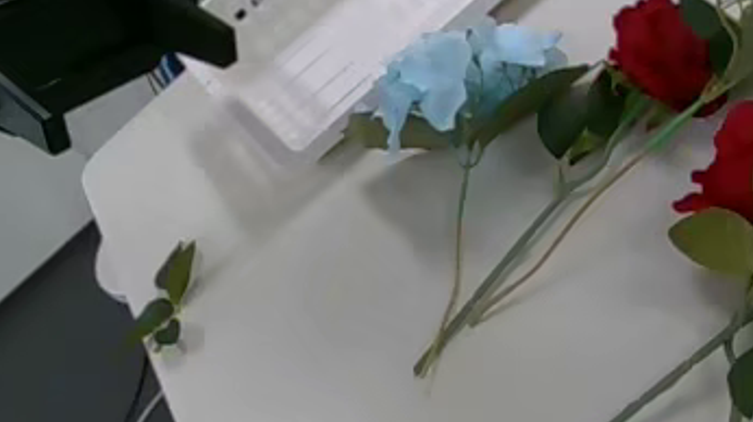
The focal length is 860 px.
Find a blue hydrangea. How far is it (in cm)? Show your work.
Position in the image: (438, 77)
Edges: (374, 109), (555, 35)
Size in pixels = sqrt((555 - 374)**2 + (109 - 35)**2) = 196 px
True size ~ 14.7 cm
Distance = focal length * true size / size in pixels = 860 * 14.7 / 196 = 64.5 cm
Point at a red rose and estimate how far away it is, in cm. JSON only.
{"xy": [732, 179], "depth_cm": 44.9}
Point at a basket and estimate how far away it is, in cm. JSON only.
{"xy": [314, 25], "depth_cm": 99.0}
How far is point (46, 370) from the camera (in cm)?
243.1
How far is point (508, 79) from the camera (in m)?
0.624
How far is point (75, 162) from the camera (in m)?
2.669
